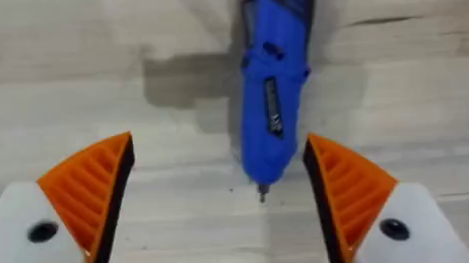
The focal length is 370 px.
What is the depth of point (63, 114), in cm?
32.9
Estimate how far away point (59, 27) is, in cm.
30.2
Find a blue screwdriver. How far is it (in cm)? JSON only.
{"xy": [279, 4], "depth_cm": 26.4}
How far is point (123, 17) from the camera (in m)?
0.30
